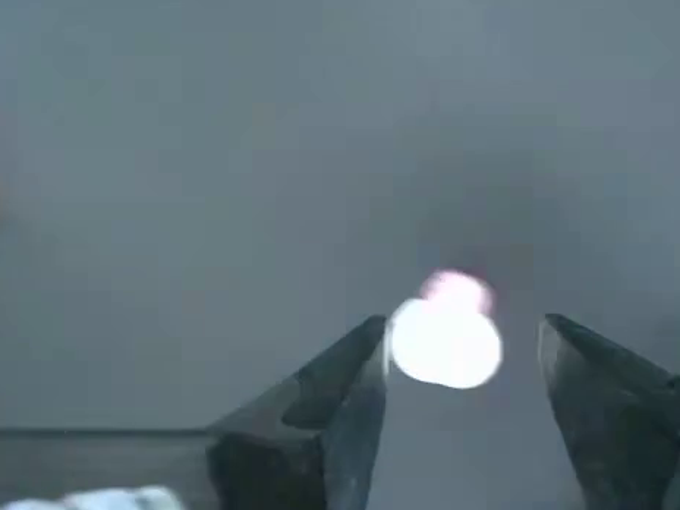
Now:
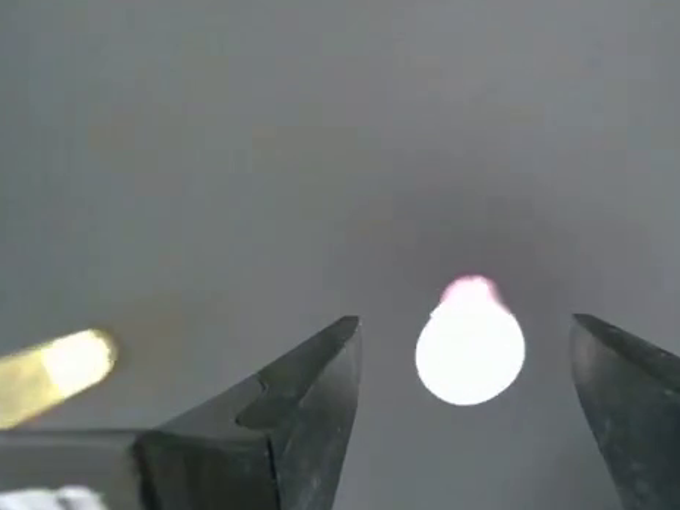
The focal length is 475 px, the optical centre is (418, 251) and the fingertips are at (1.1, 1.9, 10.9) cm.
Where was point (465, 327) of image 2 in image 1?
[444, 321]
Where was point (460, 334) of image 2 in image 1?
[443, 328]
